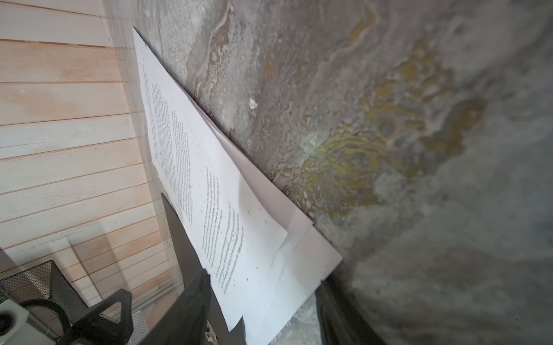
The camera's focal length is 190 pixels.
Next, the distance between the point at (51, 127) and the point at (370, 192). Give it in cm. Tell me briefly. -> The point at (51, 127) and the point at (370, 192) are 62.0 cm apart.
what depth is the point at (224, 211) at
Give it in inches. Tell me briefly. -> From the lens, the point at (224, 211) is about 6.3 in away.
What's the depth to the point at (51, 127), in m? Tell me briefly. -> The camera is separated from the point at (51, 127) by 0.421 m.
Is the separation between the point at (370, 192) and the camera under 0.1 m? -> Yes
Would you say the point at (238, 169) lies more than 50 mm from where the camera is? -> Yes
